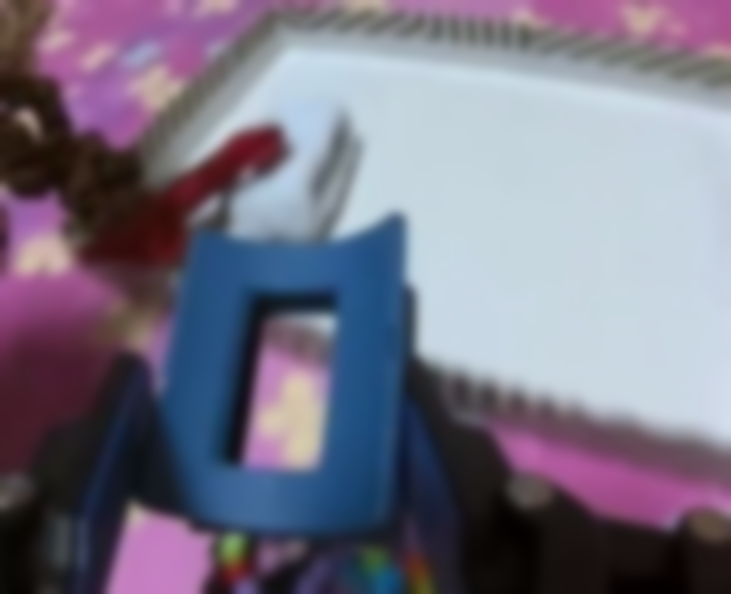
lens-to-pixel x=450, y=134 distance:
33.7 cm
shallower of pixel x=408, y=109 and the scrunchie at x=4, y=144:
the scrunchie at x=4, y=144
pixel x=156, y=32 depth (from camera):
48.6 cm
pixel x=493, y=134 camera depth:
33.1 cm
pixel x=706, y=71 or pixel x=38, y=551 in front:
pixel x=38, y=551
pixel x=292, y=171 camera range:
28.7 cm
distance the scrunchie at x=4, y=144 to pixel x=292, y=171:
13.6 cm
